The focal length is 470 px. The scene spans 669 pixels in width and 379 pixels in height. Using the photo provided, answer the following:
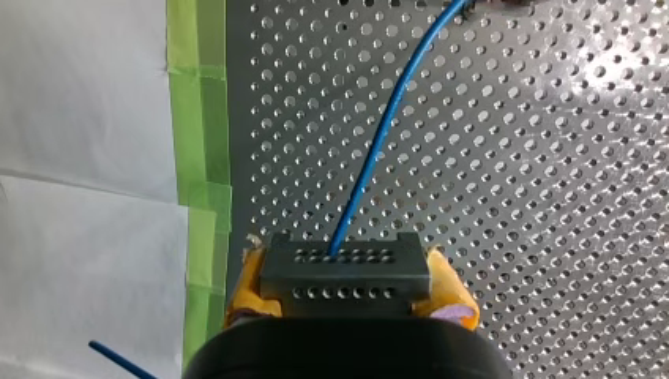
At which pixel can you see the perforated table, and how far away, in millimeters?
(553, 196), 399 millimeters

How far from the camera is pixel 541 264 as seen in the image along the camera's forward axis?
420mm

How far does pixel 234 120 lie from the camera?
1.352 feet

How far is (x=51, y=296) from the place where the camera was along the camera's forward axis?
0.514 metres

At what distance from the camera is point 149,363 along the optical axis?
1.690 ft

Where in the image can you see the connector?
(340, 264)

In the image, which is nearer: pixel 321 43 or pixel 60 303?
pixel 321 43

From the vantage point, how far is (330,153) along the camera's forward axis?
412 millimetres

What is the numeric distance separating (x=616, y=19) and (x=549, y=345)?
0.283 m

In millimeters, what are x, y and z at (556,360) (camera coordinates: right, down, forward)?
(207, 149, 449)

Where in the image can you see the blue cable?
(373,153)

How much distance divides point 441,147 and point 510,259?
0.120 meters

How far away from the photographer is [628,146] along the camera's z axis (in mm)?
379

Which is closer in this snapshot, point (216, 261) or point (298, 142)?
point (298, 142)

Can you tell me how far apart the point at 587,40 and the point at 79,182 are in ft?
1.495

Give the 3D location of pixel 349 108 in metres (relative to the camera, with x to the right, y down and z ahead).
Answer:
(0.011, -0.079, 0.396)

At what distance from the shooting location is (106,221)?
1.525ft

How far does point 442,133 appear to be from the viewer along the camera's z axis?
393 millimetres

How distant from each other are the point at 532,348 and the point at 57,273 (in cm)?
48.3

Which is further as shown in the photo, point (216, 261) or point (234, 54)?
point (216, 261)
